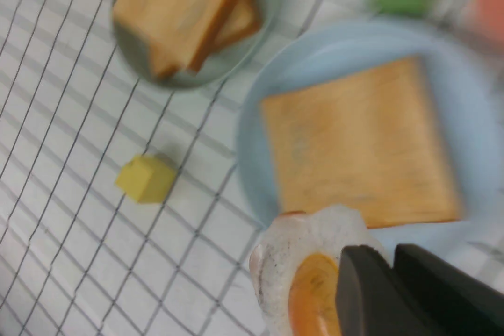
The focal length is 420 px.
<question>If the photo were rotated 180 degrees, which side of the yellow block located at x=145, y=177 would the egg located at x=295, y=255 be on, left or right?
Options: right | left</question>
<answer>left</answer>
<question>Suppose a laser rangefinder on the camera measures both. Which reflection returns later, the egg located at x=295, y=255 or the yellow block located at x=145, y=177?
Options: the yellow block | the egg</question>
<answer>the yellow block</answer>
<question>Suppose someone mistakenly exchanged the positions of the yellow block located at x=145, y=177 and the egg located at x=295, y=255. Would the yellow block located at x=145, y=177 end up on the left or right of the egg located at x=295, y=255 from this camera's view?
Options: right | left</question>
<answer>right</answer>
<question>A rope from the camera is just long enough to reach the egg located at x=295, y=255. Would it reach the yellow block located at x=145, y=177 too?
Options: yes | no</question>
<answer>no</answer>
